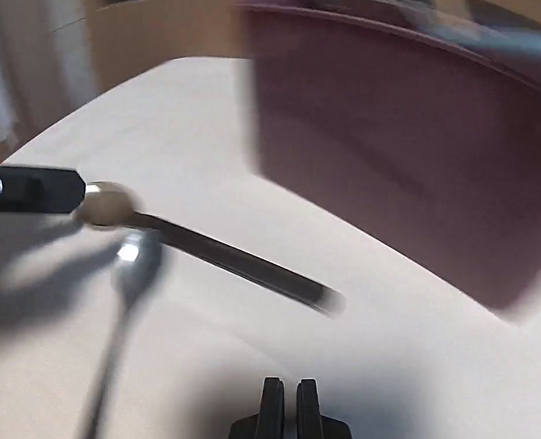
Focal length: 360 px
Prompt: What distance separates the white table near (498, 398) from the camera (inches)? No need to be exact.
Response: The white table near (498, 398) sits about 4 inches away.

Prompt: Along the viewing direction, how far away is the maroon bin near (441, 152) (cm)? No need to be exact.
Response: Depth: 13 centimetres.

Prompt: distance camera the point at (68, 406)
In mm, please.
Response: I'd estimate 118 millimetres.

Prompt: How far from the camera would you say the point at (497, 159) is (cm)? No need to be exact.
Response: It's 11 centimetres away.

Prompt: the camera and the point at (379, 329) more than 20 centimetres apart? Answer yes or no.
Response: No

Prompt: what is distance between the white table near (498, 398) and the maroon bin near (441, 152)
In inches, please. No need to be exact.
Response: Approximately 4 inches.

